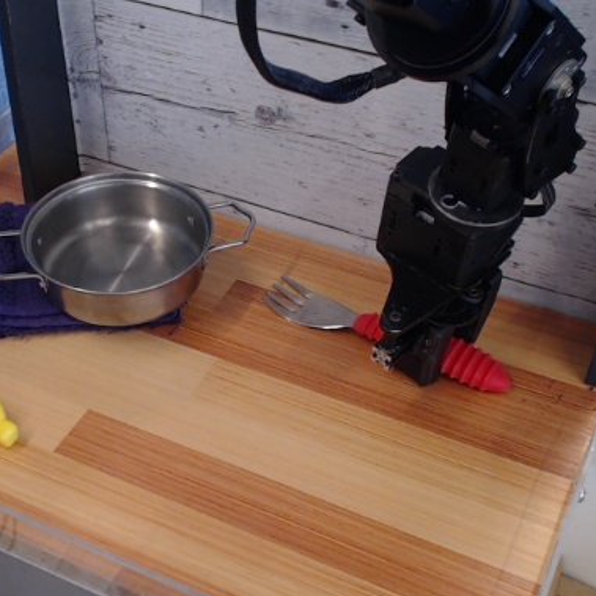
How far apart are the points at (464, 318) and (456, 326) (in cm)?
0.9
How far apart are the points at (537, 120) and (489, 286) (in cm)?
12.1
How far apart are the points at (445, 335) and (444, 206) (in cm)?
6.8
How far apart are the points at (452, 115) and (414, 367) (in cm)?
13.1
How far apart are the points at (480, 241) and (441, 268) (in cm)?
2.4
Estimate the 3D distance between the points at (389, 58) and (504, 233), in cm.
17.6
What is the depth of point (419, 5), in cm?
25.1
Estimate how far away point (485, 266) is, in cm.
43.4
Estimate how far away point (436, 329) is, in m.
0.432
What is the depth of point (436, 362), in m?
0.453
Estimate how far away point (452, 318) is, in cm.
48.4
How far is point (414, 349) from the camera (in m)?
0.445
